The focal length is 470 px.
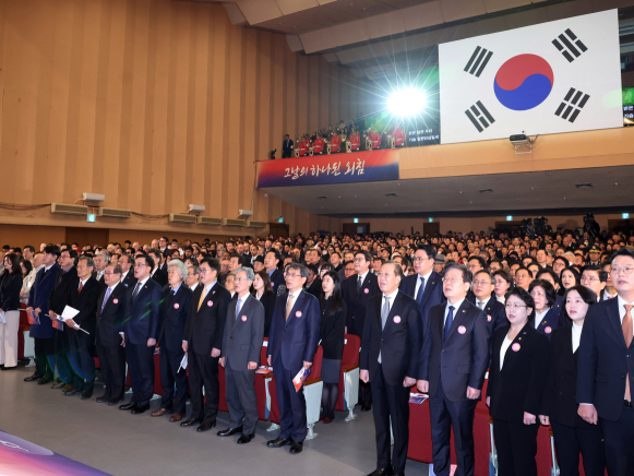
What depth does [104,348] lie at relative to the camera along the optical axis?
4.99 m

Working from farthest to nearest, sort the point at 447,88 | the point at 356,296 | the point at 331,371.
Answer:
the point at 447,88 > the point at 356,296 > the point at 331,371

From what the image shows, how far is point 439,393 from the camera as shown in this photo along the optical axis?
310 cm

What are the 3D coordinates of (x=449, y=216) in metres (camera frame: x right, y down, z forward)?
(5.16, -0.83, 18.32)

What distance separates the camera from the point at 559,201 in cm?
1479

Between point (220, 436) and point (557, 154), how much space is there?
10592 mm

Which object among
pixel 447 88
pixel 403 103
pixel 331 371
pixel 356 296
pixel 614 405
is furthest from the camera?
pixel 403 103

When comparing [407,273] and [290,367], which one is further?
[407,273]

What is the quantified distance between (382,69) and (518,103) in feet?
34.8

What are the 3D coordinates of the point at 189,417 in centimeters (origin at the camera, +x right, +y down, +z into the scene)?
(-119, 167, 437)

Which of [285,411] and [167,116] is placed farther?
[167,116]

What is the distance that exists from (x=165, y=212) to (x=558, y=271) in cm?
1194

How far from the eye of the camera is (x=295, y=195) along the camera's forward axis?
1739 cm

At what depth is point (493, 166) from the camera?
12.2m

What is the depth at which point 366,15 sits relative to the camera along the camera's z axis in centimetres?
1662

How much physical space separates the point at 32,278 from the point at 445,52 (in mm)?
10167

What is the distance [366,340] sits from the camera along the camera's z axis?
11.6 feet

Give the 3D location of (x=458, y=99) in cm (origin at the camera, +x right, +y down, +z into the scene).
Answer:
(349, -340, 1156)

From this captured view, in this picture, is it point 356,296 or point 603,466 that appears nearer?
point 603,466

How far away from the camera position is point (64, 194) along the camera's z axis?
1244 cm

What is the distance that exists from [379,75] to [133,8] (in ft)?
35.7

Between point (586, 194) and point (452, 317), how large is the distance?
1284 cm

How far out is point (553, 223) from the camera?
16.5 m
